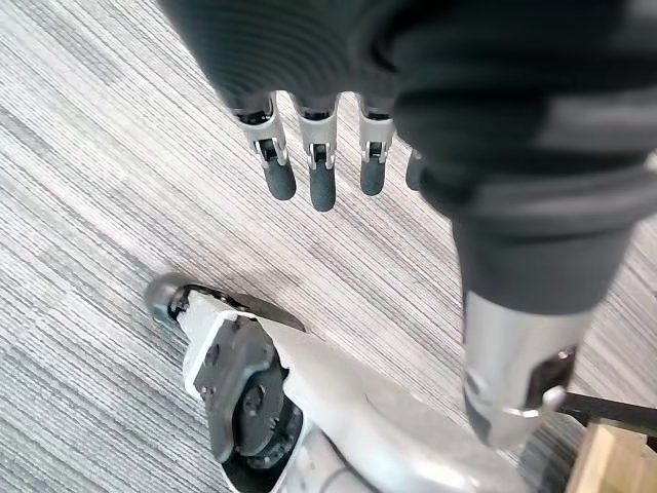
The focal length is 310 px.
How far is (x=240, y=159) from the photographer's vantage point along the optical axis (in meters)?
0.459

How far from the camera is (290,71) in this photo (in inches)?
2.71

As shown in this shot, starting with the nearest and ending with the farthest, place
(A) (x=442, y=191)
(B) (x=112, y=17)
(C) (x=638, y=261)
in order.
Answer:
(A) (x=442, y=191)
(B) (x=112, y=17)
(C) (x=638, y=261)

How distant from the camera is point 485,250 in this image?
0.060 metres

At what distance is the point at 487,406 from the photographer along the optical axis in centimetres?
7.3

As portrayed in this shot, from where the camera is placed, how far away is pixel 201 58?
7.0 centimetres

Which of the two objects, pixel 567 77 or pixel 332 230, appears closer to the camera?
pixel 567 77

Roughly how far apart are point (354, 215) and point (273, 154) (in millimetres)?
349

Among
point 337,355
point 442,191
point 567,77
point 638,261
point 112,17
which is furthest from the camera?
point 638,261

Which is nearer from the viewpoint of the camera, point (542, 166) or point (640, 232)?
point (542, 166)

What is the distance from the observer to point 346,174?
1.655 ft

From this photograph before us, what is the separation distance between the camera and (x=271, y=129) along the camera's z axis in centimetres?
13.5

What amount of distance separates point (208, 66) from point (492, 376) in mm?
95

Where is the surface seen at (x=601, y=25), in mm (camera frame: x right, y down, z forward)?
(30, -26, 35)

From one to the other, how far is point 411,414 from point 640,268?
0.807m

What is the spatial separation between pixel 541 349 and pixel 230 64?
0.089 m

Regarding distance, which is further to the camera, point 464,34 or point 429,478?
point 429,478

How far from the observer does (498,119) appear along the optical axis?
0.151 feet

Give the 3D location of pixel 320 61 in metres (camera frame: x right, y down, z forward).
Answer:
(-0.004, -0.039, 0.063)

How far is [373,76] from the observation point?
6.1 centimetres

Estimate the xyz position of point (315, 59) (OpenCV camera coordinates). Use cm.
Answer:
(-0.5, -3.9, 6.3)

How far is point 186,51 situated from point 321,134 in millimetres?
454
